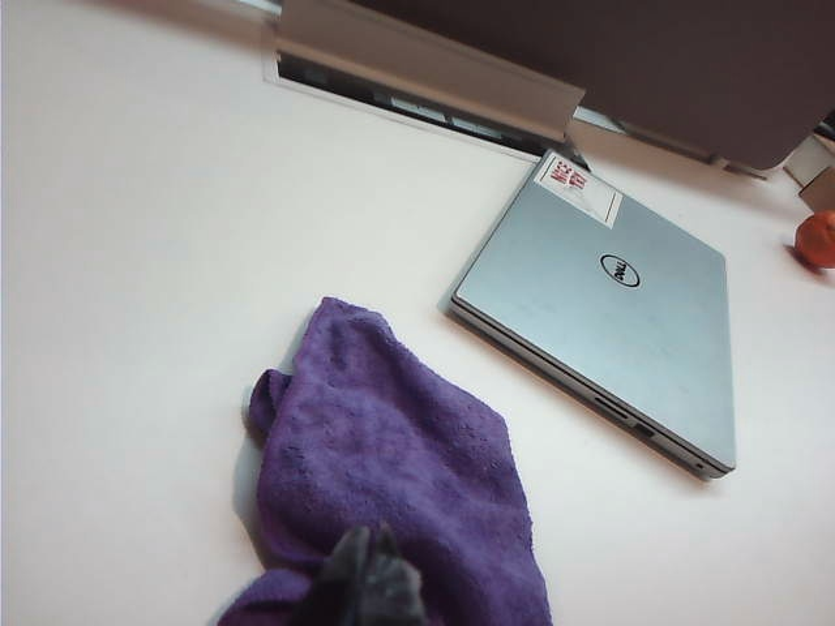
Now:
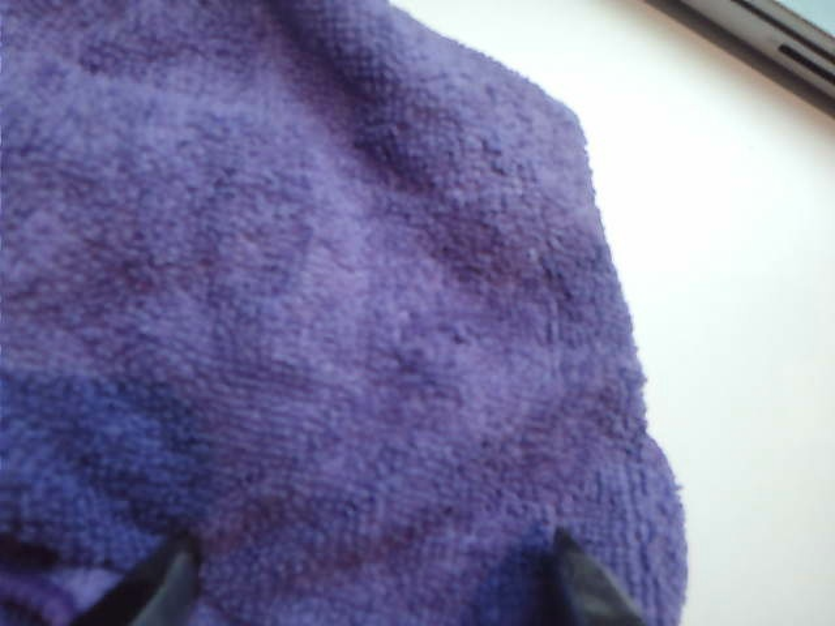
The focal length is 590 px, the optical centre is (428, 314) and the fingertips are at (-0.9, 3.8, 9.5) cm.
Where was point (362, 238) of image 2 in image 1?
[423, 454]
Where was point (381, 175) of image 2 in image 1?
[428, 434]
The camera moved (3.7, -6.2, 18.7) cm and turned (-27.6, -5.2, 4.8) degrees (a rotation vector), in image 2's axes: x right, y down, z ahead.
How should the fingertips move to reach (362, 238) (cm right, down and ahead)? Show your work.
Match in image 1: (423, 454)
Lens distortion: small
Without the rotation = (423, 454) rotated by (27.6, 5.2, -4.8) degrees = (477, 162)
Parallax in x = 477 − 362 = 115 px
Pixels from centre = 477 − 428 = 49 px
Depth = (focal length × move right − pixels from centre × move ahead) / parallax = (590 × 3.7 − 49 × 18.7) / 115 = (2183 − 916.3) / 115 = 1266.7 / 115 = 11.0 cm
Right of the camera = (x − centre x) × depth / focal length = (362 − 428) × 11.0 / 590 = -1.2 cm
Down from the camera = (y − centre y) × depth / focal length = (238 − 314) × 11.0 / 590 = -1.4 cm
Offset = (right, down, depth) − fingertips = (-1.2, -1.4, 11.0) − (-0.9, 3.8, 9.5) = (-0.3, -5.2, 1.5) cm
Between the fingers? no
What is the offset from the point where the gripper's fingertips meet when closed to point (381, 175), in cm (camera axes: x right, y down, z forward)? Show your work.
Match in image 1: (428, 434)
Lens distortion: small
Without the rotation = (428, 434) rotated by (27.6, 5.2, -4.8) degrees = (481, 141)
Parallax in x = 481 − 381 = 100 px
Pixels from centre = 481 − 428 = 53 px
Depth = (focal length × move right − pixels from centre × move ahead) / parallax = (590 × 3.7 − 53 × 18.7) / 100 = (2183 − 991.1) / 100 = 1191.9 / 100 = 11.9 cm
Right of the camera = (x − centre x) × depth / focal length = (381 − 428) × 11.9 / 590 = -0.9 cm
Down from the camera = (y − centre y) × depth / focal length = (175 − 314) × 11.9 / 590 = -2.8 cm
Offset = (right, down, depth) − fingertips = (-0.9, -2.8, 11.9) − (-0.9, 3.8, 9.5) = (0.0, -6.6, 2.4) cm
Between the fingers? no
